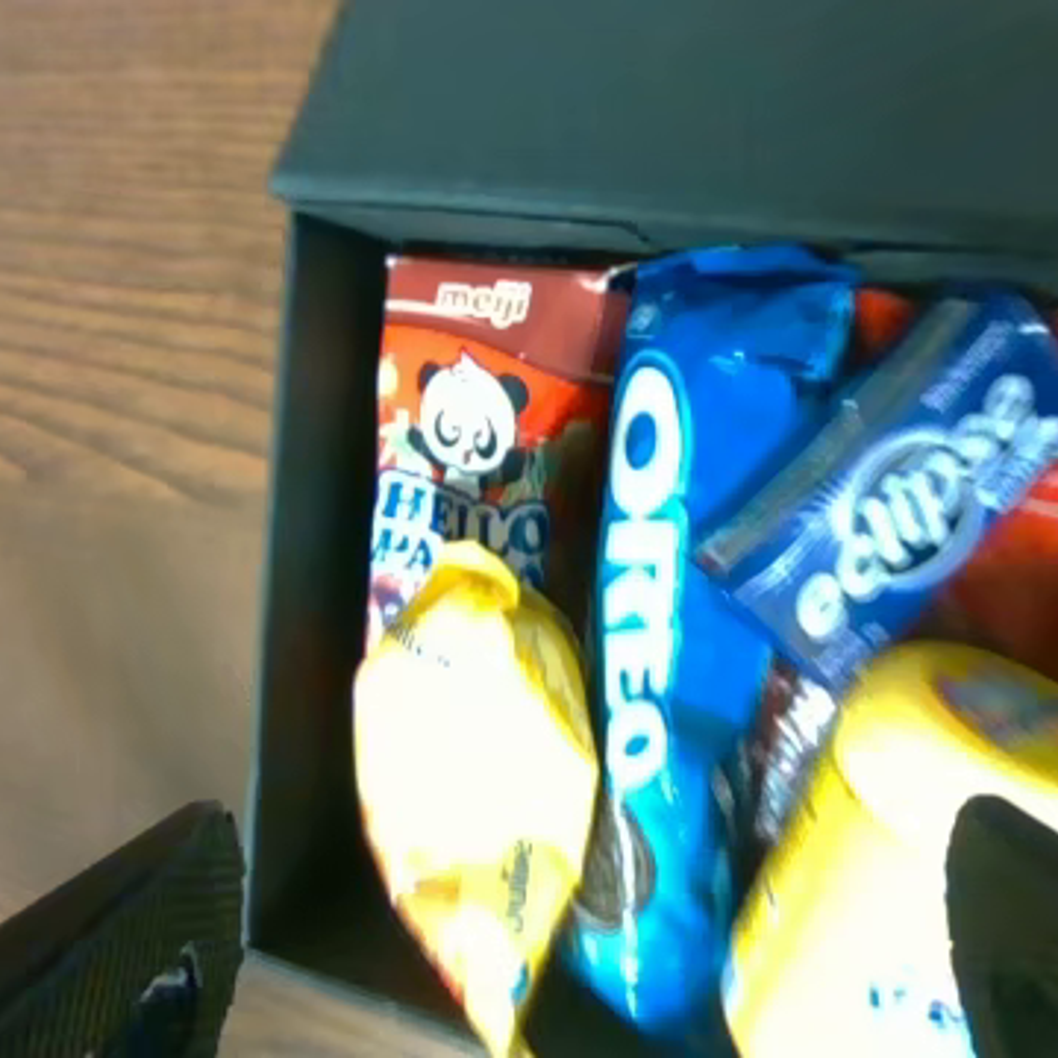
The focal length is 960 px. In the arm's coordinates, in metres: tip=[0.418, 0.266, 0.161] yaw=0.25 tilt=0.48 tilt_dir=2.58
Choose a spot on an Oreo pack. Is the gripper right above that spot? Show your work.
Oreo pack: at (662, 589)
Going straight down, the gripper lands at: (765, 650)
Gap right in the picture ~ -0.018 m
Gap up in the picture ~ 0.014 m
Picture right, in the arm's axes = (cos(yaw), sin(yaw)) = (cos(0.25), sin(0.25)) = (0.969, 0.247)
Picture up, in the arm's axes = (-sin(yaw), cos(yaw)) = (-0.247, 0.969)
Move = gap right * picture right + gap up * picture up = -0.018 * (0.969, 0.247) + 0.014 * (-0.247, 0.969) = (-0.021, 0.009) m
New position = tip + move = (0.418, 0.266) + (-0.021, 0.009) = (0.397, 0.275) m
Length of the move = sqrt((-0.021)**2 + 0.009**2) = 0.023 m
Lined up (within 0.02 m)? 0.023 >= 0.02, so no
